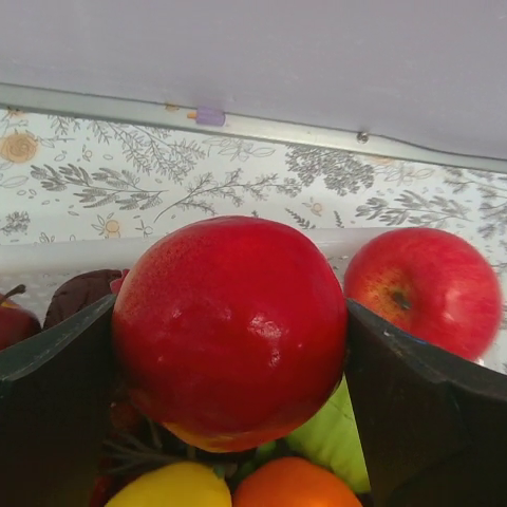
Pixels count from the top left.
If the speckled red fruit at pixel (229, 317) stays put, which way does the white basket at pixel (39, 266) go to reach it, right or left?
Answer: Right
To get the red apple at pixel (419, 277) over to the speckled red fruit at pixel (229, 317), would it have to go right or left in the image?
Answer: Left
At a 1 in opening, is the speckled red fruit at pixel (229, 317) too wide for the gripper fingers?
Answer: Yes
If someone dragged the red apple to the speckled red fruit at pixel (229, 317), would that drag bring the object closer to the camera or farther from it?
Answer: Closer
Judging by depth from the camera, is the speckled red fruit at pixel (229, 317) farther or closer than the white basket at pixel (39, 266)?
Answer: Closer
